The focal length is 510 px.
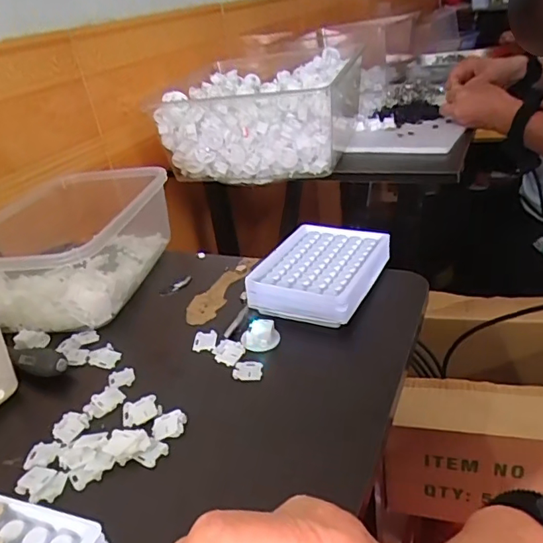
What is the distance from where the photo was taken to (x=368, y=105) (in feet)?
3.38

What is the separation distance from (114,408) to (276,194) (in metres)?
0.94

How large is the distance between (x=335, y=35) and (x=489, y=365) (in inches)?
38.96

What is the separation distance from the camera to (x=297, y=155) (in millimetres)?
729

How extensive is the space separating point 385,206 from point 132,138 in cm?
42.7

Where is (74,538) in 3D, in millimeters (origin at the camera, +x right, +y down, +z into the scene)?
(-95, 129, 247)

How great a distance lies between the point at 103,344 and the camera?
1.527 feet

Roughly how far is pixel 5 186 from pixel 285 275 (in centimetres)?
40.0

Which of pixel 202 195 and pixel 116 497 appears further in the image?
pixel 202 195

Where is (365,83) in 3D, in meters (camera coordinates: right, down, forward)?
(0.234, -0.468, 1.272)

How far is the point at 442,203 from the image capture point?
818 millimetres

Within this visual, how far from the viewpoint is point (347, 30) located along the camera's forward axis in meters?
1.44

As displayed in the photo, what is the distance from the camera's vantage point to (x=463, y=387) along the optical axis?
1.991 feet

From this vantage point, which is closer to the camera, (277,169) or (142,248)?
(142,248)

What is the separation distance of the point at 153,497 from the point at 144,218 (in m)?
0.39

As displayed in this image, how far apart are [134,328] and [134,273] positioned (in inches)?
2.68

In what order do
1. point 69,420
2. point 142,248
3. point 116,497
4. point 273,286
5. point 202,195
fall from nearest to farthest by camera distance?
point 116,497
point 69,420
point 273,286
point 142,248
point 202,195

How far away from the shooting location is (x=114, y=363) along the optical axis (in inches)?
17.36

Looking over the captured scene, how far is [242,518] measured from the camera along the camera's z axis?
191 mm

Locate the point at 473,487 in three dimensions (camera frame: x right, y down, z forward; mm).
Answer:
(225, 240, 567)

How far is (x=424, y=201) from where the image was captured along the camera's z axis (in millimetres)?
808

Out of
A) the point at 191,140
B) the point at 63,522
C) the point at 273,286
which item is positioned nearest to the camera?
the point at 63,522
